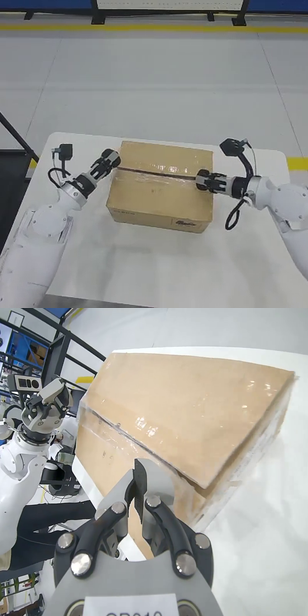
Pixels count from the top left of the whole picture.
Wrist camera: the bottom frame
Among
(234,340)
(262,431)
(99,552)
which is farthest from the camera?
(234,340)

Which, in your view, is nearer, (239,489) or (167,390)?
(167,390)

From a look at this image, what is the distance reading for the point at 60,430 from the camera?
203.8 cm

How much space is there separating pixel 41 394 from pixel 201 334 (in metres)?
1.253

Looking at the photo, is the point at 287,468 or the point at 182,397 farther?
the point at 287,468

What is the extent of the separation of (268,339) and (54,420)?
45.21 inches

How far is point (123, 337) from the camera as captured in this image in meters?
1.593

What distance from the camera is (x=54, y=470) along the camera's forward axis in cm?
127.5

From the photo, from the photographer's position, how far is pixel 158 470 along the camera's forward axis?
10.4 cm

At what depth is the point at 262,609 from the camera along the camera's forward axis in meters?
0.221

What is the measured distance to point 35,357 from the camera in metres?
2.971

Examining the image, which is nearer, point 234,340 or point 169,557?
point 169,557

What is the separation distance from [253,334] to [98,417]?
1.113m

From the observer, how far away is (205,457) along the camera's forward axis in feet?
0.439

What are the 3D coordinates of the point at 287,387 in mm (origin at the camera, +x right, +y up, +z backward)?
(111, 62, -118)

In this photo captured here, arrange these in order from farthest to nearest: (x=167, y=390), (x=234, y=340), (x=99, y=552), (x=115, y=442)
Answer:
1. (x=234, y=340)
2. (x=115, y=442)
3. (x=167, y=390)
4. (x=99, y=552)

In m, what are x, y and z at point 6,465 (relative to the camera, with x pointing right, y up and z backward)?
(-0.384, -0.009, -0.318)

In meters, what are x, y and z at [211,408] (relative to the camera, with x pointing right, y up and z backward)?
(0.056, 0.051, -0.143)

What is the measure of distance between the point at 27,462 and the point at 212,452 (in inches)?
16.57

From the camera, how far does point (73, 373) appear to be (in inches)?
89.02

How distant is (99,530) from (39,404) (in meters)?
0.288

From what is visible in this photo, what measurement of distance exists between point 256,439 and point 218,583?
284 mm

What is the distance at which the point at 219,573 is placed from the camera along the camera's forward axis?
0.880 ft
